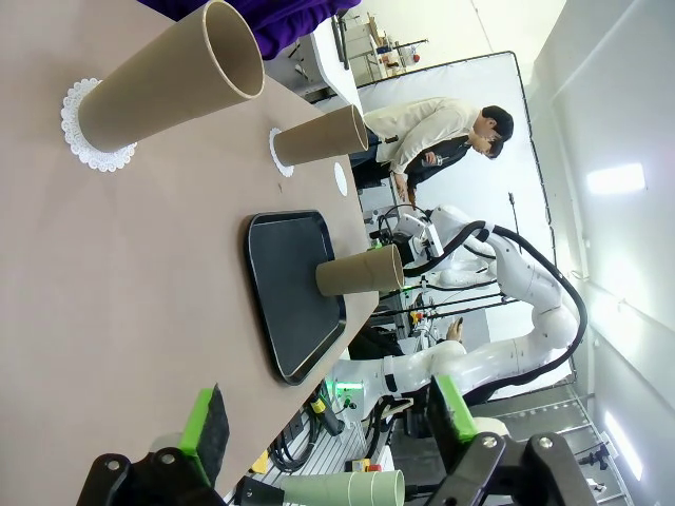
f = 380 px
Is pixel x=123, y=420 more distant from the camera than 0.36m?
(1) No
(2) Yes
1
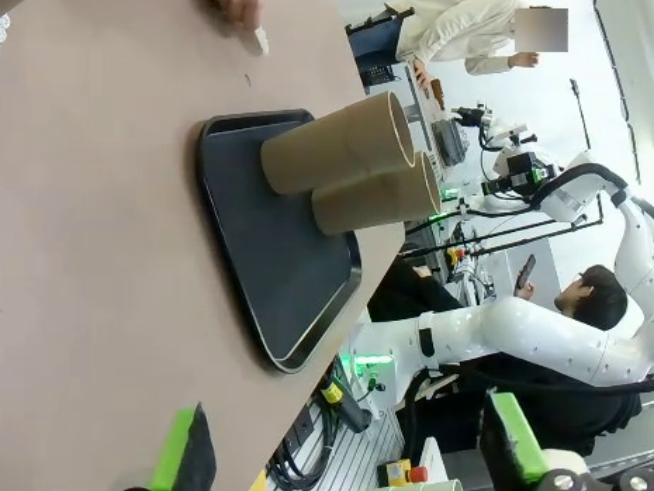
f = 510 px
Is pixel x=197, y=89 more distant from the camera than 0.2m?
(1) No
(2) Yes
2
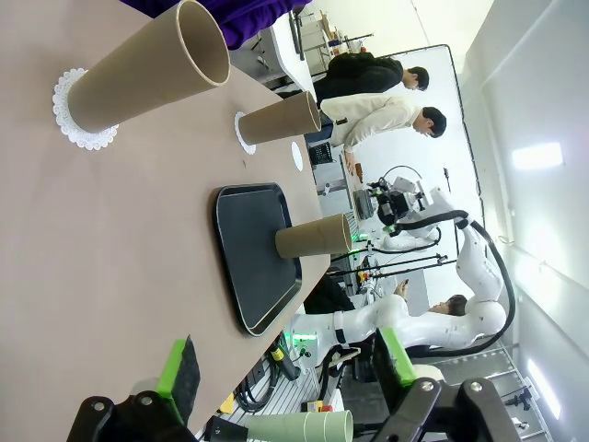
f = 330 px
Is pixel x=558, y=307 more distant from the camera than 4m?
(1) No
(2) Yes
1
